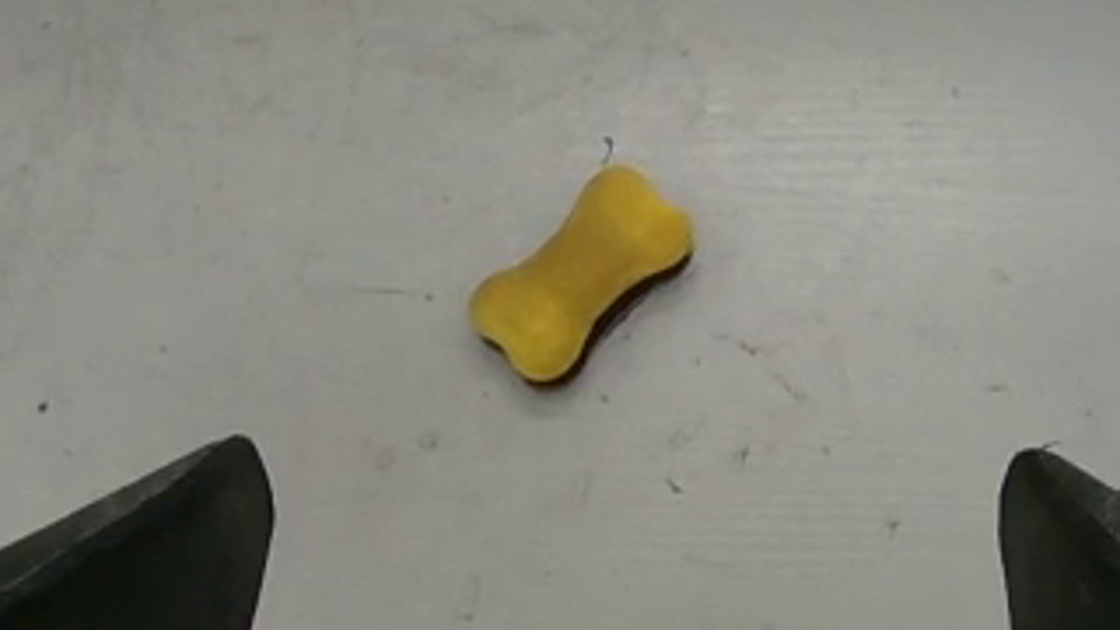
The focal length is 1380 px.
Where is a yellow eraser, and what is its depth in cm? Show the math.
Position in the image: (621, 236)
Opposite edges: (503, 351), (663, 196)
Apparent size = sqrt((663 - 503)^2 + (351 - 196)^2) = 223 px
True size: about 7.1 cm
Distance from the camera = focal length * true size / apparent size = 1380 * 7.1 / 223 = 43.9 cm
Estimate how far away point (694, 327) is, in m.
0.445
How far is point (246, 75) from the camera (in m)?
0.481
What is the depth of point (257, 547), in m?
0.151
